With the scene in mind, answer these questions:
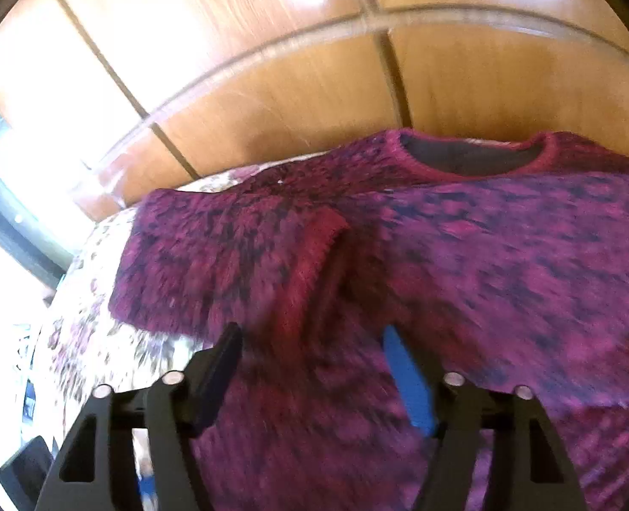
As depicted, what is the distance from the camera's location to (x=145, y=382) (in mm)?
192

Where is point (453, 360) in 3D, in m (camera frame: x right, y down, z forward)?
(0.057, 0.042, 0.090)

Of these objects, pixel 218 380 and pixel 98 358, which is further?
pixel 98 358

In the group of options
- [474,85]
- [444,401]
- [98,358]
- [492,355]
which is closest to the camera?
[444,401]

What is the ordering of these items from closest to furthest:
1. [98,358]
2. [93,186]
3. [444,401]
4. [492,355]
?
[444,401]
[492,355]
[98,358]
[93,186]

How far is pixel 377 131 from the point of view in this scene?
29.0 centimetres

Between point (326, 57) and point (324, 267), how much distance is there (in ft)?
0.80

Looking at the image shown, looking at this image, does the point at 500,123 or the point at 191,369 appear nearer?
the point at 191,369

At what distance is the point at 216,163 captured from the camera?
41.0 cm

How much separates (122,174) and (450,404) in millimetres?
707

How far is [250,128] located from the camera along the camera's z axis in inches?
13.16

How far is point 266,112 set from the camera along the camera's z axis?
306 millimetres

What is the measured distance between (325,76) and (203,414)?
31.3 centimetres

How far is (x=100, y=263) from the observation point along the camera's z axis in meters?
0.39

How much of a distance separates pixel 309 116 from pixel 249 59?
10.8 centimetres

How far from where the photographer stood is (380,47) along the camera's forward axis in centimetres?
19.9

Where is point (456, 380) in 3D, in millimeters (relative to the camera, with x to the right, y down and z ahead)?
(45, 39, 67)

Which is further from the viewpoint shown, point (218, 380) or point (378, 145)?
point (378, 145)

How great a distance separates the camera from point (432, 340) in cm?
9.7

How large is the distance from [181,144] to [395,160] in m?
0.38

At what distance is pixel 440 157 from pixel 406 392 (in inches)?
6.88

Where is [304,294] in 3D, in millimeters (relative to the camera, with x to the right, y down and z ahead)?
(-4, 18, 118)

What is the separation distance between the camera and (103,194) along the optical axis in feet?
1.91
